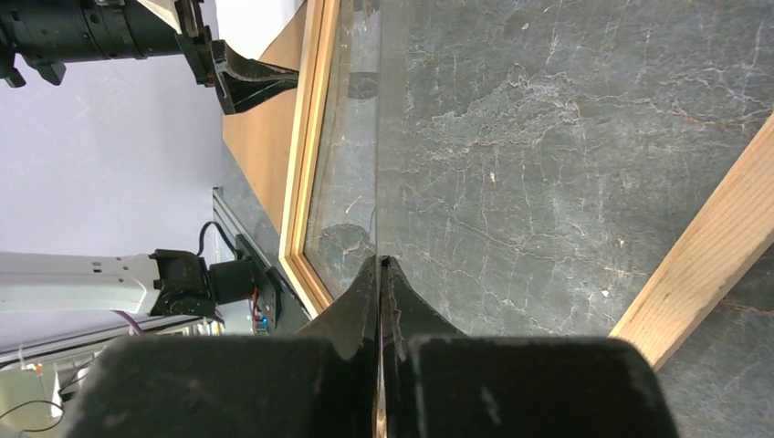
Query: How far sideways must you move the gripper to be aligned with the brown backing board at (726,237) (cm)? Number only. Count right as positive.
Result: 10.7
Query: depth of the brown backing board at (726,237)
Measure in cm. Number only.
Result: 12.0
